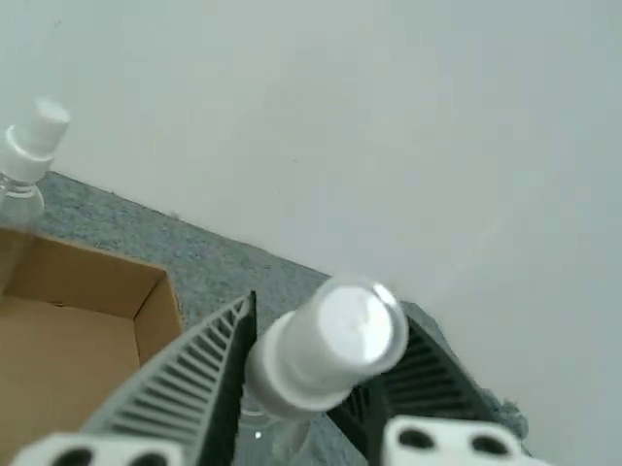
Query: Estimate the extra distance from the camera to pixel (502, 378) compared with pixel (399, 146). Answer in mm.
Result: 117
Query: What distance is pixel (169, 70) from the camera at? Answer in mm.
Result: 478
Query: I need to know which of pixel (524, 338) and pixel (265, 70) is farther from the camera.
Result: pixel (524, 338)
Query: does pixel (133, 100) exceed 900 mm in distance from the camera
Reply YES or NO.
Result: NO
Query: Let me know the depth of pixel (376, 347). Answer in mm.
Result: 84
